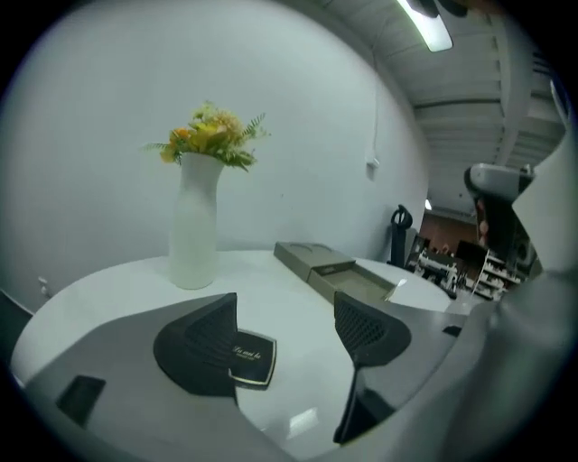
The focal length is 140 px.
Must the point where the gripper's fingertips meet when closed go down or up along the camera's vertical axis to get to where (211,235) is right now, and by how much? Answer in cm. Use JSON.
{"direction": "up", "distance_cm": 4.3}

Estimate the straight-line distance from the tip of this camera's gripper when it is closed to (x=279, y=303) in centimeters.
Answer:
17.3

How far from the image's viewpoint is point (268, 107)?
397 millimetres

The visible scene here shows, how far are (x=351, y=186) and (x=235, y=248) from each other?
65.1cm

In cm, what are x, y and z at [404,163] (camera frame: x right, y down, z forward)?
(107.7, -61.1, 96.8)

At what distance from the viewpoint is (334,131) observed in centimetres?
54.6

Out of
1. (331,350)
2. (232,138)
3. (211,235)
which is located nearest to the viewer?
(331,350)

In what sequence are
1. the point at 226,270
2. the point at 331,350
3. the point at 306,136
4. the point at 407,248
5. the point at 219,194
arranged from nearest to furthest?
the point at 331,350, the point at 226,270, the point at 219,194, the point at 306,136, the point at 407,248

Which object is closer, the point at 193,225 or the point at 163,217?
the point at 193,225

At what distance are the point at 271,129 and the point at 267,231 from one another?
0.383m

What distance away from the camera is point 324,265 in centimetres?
37.7

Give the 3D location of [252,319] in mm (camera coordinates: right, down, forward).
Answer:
(-59, 150, 198)

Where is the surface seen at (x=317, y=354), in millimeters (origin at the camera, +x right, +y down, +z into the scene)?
(42, 180, 153)

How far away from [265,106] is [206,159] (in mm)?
394

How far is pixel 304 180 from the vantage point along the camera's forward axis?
1.779ft

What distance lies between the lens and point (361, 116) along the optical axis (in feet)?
1.980

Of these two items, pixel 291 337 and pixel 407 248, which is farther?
pixel 407 248

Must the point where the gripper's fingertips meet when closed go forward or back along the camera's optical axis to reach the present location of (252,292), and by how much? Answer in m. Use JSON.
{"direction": "forward", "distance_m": 0.157}

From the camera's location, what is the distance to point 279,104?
40.8cm

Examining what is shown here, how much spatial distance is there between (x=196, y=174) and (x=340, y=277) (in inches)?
18.20

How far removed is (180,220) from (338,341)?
32.9 centimetres

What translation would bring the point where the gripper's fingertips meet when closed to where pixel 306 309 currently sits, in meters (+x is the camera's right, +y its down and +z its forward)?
(0.030, 0.108, 0.142)

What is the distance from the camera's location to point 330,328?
20.6 cm

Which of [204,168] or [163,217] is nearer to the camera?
[204,168]

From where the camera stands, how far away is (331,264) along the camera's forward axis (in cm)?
39.7

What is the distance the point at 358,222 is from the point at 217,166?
813 millimetres

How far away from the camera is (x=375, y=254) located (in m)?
1.031
